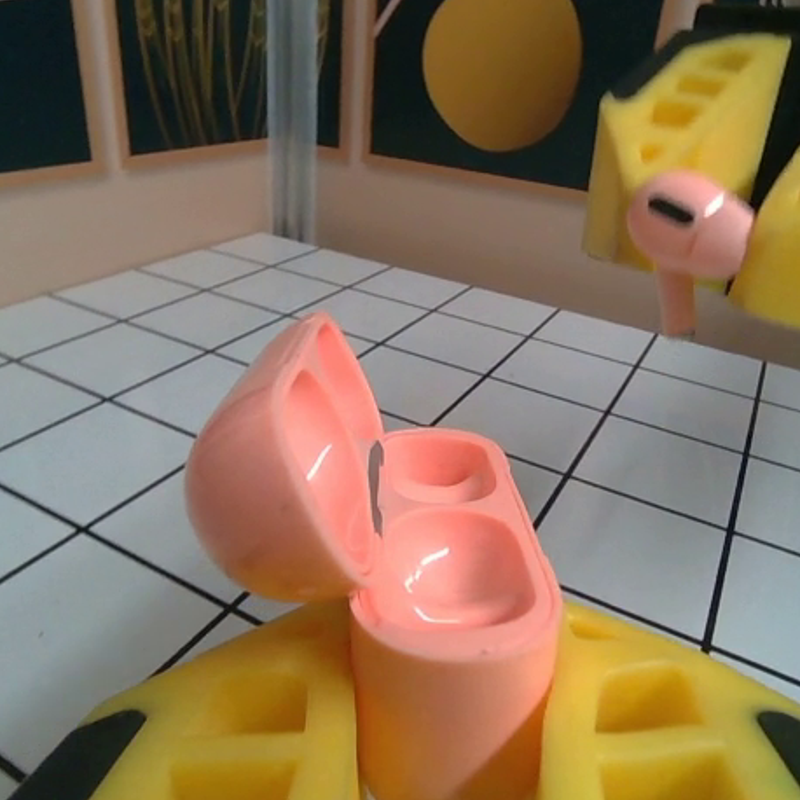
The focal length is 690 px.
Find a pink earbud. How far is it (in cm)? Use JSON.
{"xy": [687, 224], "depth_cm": 11.0}
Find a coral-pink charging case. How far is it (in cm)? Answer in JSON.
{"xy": [439, 565], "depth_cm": 7.8}
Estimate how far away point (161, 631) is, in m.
0.30
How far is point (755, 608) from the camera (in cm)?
34.8
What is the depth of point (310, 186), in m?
0.87
